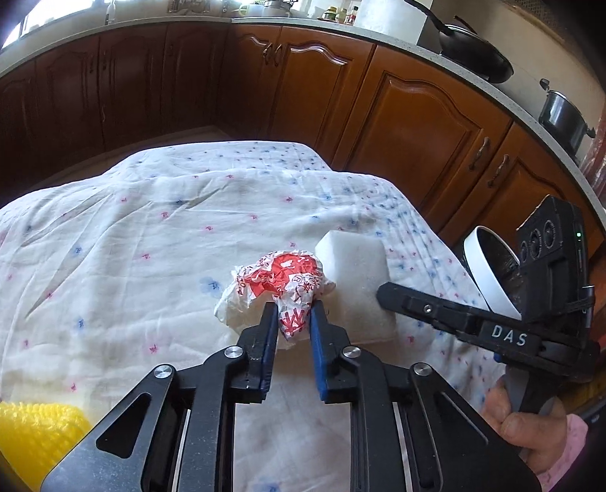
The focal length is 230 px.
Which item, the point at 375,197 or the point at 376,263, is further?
the point at 375,197

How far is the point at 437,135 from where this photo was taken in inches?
20.95

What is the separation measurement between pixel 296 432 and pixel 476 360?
20.1cm

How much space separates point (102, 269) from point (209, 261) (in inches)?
3.66

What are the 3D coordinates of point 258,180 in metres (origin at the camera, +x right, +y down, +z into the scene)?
(-0.050, -0.074, 0.255)

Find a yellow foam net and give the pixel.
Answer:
[36, 436]

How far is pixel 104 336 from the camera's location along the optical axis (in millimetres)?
107

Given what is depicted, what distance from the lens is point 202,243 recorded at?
184 mm

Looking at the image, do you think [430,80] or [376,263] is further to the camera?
[430,80]

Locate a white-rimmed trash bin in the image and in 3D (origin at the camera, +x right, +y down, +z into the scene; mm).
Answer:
[489, 276], at (247, 39, 236)

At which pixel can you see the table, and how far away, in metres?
[131,227], 0.167 metres

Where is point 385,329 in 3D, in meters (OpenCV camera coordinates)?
(0.058, 0.057, 0.149)

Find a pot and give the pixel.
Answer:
(561, 117)

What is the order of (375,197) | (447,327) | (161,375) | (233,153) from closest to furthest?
(161,375), (447,327), (375,197), (233,153)

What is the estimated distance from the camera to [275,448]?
0.101 metres

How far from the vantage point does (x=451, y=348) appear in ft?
0.588

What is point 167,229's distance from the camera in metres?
0.180

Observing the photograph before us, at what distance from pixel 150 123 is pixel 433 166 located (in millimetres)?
1352

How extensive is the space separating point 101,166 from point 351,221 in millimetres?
1302

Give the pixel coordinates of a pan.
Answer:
(474, 56)

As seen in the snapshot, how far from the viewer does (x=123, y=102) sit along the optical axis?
753 mm

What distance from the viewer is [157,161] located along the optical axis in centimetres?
32.3

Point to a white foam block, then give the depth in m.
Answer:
(356, 280), 0.153 m
